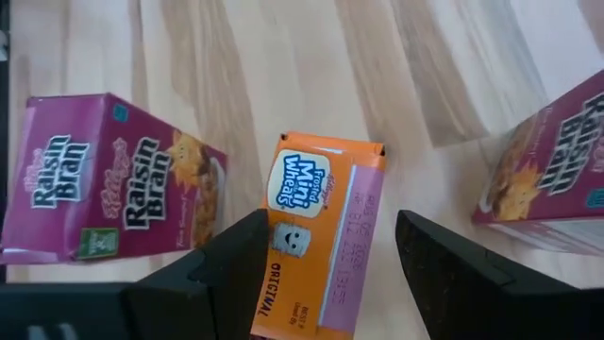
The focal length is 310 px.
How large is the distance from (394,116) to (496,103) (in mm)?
75

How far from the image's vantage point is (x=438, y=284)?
0.256 ft

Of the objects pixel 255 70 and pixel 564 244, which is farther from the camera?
pixel 255 70

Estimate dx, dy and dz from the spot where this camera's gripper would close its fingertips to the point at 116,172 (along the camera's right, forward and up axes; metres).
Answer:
(-0.095, 0.026, 0.018)

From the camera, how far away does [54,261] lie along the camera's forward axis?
11.4 centimetres

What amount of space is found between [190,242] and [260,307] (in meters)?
0.107

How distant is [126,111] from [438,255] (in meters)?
0.142

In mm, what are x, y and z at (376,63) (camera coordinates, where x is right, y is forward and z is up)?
(57, 243, 86)

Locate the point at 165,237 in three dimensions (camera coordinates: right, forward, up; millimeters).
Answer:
(-78, 169, -37)

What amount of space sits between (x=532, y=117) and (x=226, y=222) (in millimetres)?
219

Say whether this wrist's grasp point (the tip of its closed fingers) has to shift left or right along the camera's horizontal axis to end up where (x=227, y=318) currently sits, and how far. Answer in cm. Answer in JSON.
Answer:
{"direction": "left", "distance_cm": 2.7}

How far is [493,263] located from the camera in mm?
66

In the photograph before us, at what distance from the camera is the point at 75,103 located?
0.421ft

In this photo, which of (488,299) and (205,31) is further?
(205,31)

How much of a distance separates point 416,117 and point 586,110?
0.351 feet

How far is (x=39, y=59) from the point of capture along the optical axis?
295 millimetres

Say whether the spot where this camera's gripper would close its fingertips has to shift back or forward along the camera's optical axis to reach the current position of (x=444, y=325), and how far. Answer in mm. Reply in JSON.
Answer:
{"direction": "back", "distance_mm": 34}

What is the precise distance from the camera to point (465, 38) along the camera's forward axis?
0.236 meters

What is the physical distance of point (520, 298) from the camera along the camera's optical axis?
5.3 cm

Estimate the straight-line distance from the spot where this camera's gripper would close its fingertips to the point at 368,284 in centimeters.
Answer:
12.4

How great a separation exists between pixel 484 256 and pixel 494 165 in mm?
175

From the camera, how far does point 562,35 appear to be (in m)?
0.225

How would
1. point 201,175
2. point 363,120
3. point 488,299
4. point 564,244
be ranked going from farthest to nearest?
point 363,120 → point 201,175 → point 564,244 → point 488,299

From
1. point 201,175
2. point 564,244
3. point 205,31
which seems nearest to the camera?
point 564,244

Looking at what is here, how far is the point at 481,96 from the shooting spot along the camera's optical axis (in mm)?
226

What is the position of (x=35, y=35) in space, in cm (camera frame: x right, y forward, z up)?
(-27.0, 30.1, 13.6)

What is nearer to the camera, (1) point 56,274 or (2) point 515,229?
(2) point 515,229
